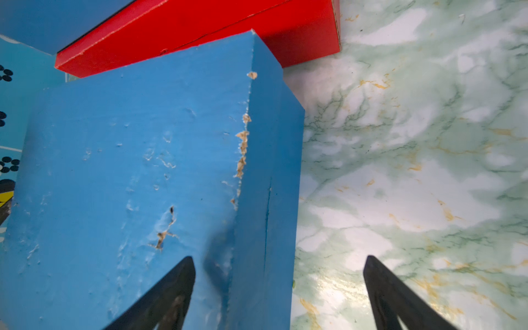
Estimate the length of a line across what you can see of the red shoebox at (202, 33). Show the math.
True size ≈ 28.5 cm
Opposite edges: (76, 40), (339, 26)
Size in the image = √((339 − 76)² + (40 − 26)²) = 263 px
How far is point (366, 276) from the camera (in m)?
0.089
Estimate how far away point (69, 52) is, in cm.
21.7
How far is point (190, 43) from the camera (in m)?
0.195
